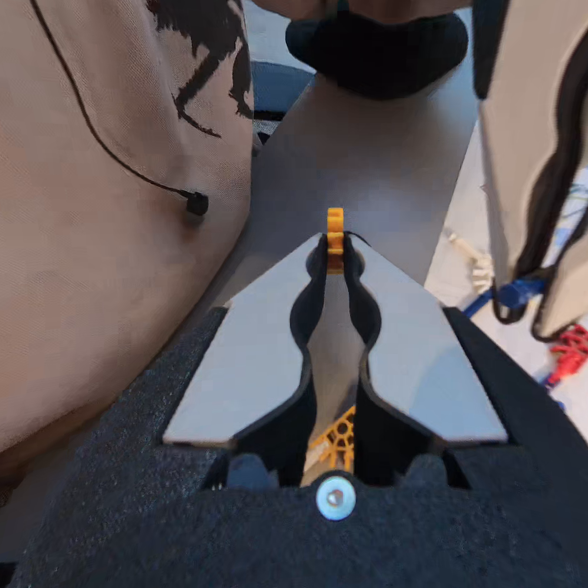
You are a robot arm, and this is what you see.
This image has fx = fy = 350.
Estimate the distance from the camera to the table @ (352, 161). Roughly 10.5 inches
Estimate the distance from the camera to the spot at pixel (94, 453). Roughly 2.7 inches
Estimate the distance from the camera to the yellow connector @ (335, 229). Roughly 5.5 inches
